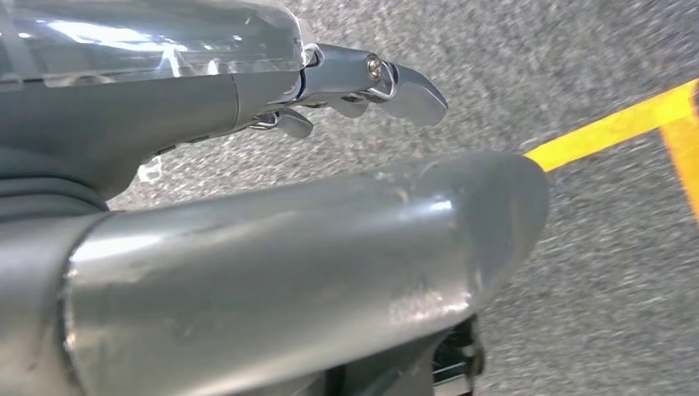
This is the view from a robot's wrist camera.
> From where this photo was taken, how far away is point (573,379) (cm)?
It's roughly 57.0 centimetres from the lens.
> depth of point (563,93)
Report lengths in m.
Roughly 0.487 metres from the viewpoint.
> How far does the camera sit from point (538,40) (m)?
Somewhere near 0.480 metres.
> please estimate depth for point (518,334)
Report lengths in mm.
Estimated at 580 millimetres.
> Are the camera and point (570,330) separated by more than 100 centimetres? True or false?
False
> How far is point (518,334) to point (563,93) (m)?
Roughly 0.378 metres in a straight line.
